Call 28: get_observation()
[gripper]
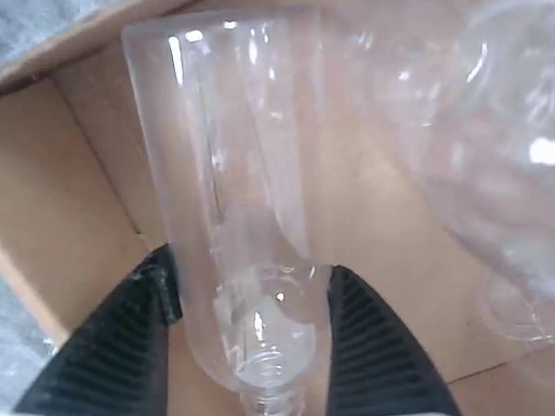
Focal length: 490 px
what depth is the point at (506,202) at around 152 millimeters
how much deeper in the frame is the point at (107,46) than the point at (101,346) around 42 millimeters
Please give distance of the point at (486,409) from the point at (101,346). around 148 millimeters
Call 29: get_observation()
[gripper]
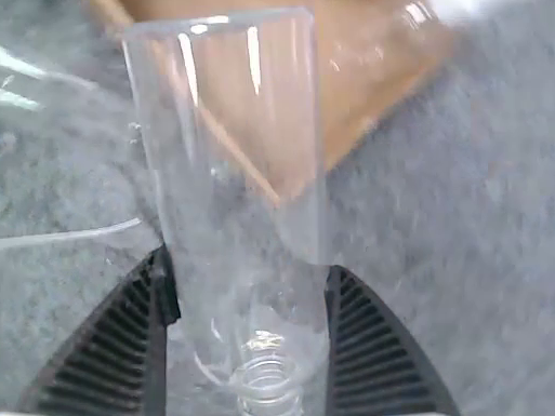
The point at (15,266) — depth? around 276 millimeters
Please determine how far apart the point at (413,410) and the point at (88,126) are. around 260 millimeters
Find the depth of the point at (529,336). around 360 millimeters
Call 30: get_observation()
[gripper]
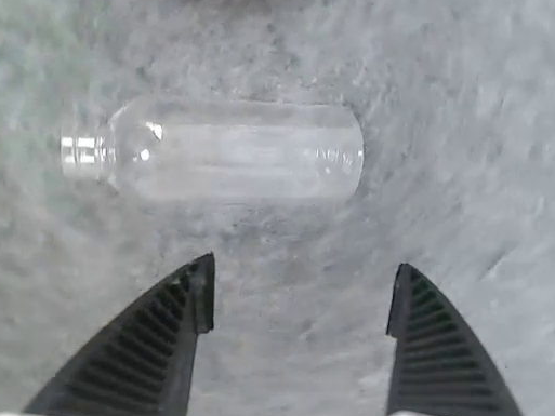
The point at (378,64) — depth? around 242 millimeters
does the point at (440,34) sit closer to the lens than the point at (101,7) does no
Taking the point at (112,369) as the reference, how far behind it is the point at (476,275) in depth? around 226 millimeters
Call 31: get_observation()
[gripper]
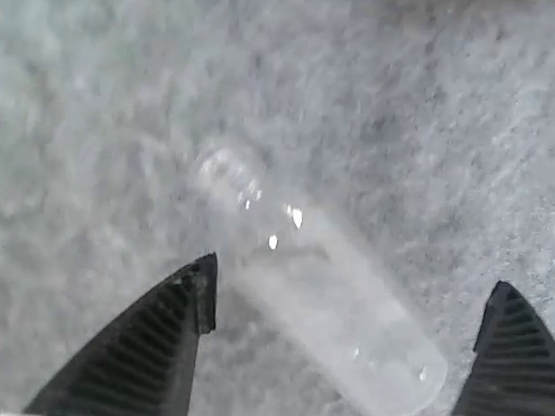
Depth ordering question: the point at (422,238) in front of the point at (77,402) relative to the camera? no
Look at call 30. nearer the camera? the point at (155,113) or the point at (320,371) the point at (155,113)
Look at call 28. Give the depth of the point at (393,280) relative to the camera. around 164 millimeters
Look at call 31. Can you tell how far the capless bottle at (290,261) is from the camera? around 193 millimeters
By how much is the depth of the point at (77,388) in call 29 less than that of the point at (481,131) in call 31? 108 millimeters
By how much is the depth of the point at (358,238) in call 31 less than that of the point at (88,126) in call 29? 93 millimeters
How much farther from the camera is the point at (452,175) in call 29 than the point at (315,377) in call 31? 126 millimeters
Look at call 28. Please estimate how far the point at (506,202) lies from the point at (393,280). around 43 millimeters
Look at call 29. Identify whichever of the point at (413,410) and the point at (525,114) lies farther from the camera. the point at (525,114)
